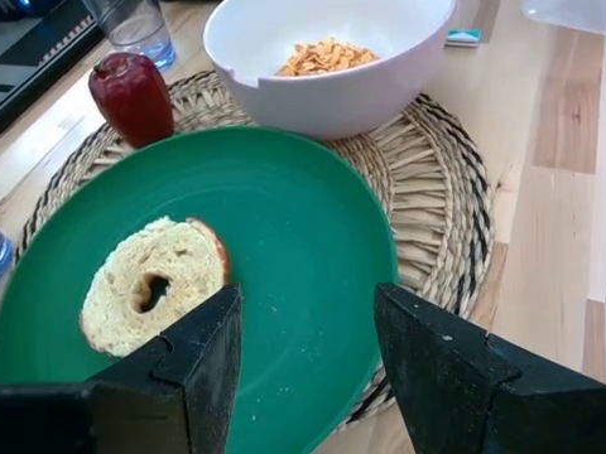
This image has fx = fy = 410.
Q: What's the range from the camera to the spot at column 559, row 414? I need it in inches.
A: It's about 1.9 inches away.
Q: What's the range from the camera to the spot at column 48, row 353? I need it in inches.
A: It's about 9.8 inches away.
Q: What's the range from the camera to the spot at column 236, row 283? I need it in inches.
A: It's about 10.7 inches away.
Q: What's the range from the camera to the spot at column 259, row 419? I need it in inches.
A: It's about 8.6 inches away.
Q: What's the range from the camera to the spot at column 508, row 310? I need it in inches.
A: It's about 9.8 inches away.
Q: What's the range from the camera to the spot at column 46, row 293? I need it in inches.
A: It's about 10.7 inches away.
